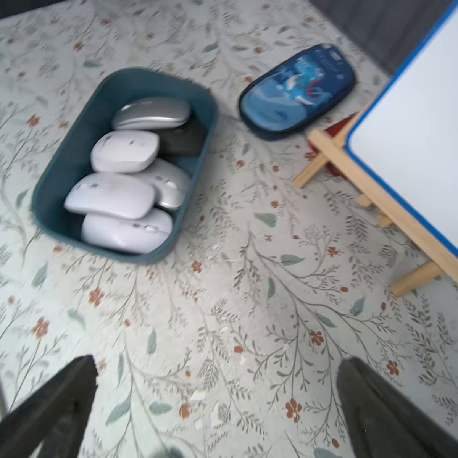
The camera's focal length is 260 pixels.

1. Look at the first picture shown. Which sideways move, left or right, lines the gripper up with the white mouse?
left
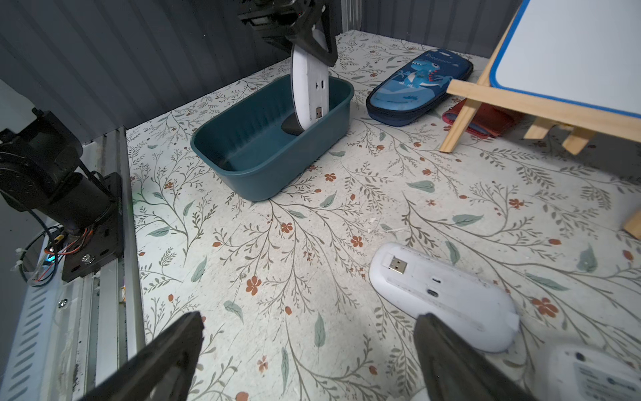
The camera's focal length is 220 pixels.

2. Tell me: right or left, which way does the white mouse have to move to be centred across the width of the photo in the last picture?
left
